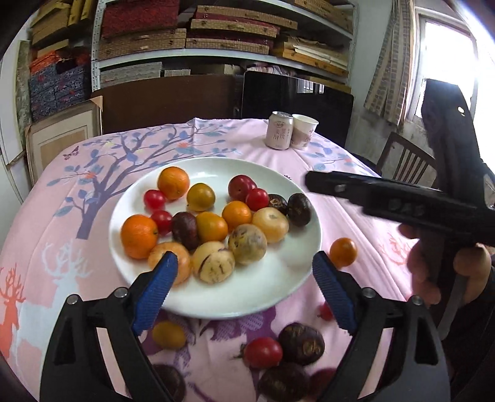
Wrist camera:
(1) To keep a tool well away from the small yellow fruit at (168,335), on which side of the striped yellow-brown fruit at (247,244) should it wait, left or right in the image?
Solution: right
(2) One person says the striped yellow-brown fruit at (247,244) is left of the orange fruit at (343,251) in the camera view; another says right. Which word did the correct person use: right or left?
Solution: left
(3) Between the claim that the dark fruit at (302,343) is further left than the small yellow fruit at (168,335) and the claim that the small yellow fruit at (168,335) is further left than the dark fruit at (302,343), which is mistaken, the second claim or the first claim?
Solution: the first claim
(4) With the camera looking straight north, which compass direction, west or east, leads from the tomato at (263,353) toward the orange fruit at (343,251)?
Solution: east
